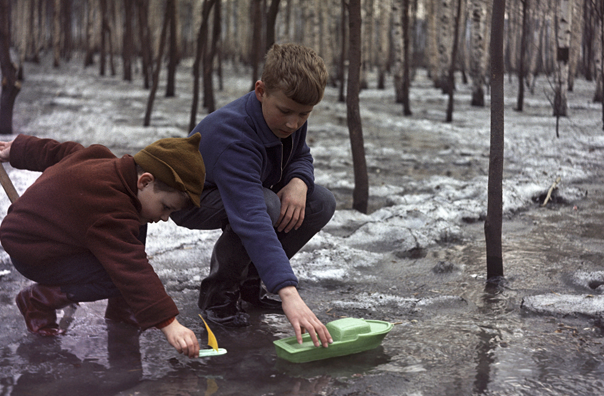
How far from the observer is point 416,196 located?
467cm

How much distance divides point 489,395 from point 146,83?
1238 centimetres

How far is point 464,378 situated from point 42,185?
1.61 meters

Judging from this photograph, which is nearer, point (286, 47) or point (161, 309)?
point (161, 309)

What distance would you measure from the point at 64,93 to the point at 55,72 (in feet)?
15.9

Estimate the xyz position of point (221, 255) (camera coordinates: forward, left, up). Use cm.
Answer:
(234, 34, -24)

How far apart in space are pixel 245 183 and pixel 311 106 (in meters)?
0.38

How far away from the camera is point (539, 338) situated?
2130 mm

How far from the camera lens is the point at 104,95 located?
11751mm

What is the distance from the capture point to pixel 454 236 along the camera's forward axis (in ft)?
11.9

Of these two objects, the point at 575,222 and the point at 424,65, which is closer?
the point at 575,222

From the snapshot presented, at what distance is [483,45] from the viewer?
1173 centimetres

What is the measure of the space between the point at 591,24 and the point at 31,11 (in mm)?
16090

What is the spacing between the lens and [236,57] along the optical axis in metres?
29.9

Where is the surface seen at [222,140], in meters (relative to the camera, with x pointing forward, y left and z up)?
(2.12, 0.31, 0.22)

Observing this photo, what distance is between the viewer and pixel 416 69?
28.9 meters

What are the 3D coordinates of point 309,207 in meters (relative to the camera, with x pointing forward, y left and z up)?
(2.46, -0.03, -0.04)

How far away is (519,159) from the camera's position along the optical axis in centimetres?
661

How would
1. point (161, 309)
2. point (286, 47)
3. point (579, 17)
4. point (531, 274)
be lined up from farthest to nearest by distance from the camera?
point (579, 17) > point (531, 274) > point (286, 47) > point (161, 309)

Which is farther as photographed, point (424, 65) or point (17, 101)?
point (424, 65)

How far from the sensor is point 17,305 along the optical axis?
2.21 m

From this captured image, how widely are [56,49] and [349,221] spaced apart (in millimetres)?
15571

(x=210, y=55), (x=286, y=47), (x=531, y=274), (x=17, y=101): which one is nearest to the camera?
(x=286, y=47)
